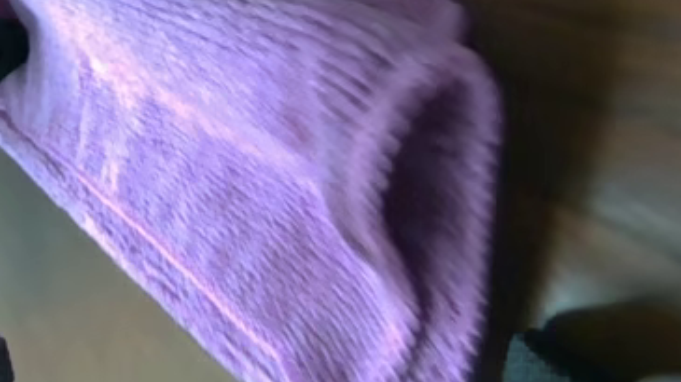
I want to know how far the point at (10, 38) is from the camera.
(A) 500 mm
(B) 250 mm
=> B
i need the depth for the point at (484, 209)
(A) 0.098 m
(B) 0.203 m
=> A
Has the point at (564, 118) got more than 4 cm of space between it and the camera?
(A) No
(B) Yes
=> B
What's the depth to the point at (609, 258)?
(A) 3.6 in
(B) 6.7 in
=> A
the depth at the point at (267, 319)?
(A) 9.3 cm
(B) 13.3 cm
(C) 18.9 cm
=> B
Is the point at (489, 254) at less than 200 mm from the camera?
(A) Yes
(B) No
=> A
